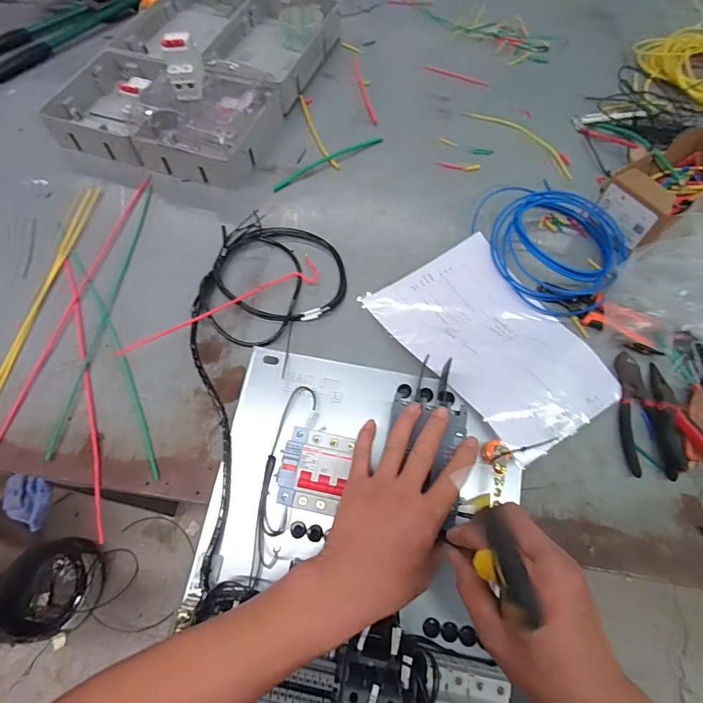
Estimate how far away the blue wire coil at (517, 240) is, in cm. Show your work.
Edge pixels: (472, 230), (620, 230)
True span ≈ 21.4 cm
Span in pixels = 620 − 472 = 148 px
Focal length ≈ 420 px
Depth = focal length × true span / span in pixels = 420 × 21.4 / 148 = 60.7 cm
